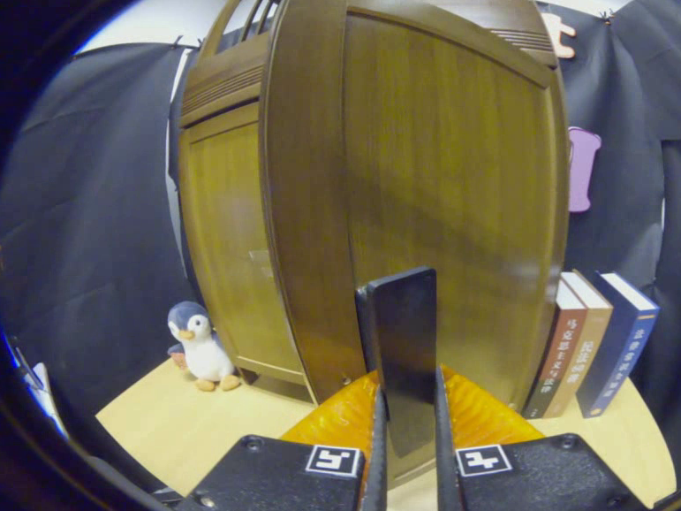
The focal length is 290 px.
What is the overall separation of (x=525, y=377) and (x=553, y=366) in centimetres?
6.1

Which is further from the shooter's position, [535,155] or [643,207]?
[643,207]

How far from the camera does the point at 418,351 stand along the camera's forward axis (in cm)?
11.5

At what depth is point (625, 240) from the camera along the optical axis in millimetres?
578

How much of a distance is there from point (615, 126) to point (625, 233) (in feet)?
1.425

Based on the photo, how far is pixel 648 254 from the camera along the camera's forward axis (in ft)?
1.737

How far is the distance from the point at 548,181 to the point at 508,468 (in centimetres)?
27.7

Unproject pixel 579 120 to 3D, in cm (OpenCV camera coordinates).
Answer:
(71.7, -51.4, 55.6)

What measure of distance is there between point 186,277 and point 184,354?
432 millimetres

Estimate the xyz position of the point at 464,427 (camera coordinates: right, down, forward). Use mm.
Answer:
(39, 69, 75)

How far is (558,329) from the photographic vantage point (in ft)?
0.932

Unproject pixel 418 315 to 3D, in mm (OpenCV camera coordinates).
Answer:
(32, 28, 112)

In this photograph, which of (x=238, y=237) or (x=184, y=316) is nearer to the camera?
(x=238, y=237)

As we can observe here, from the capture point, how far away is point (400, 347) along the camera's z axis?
0.111 meters

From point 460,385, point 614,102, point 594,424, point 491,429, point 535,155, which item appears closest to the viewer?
point 491,429

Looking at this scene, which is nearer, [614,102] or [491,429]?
[491,429]

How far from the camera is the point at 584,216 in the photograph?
64.1 centimetres

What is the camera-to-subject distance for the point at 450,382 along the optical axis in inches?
4.51

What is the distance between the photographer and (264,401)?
0.529 meters

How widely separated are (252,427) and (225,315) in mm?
261

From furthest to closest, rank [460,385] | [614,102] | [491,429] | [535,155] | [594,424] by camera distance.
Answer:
1. [614,102]
2. [594,424]
3. [535,155]
4. [460,385]
5. [491,429]

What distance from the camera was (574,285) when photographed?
336mm

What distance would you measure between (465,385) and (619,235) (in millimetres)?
988
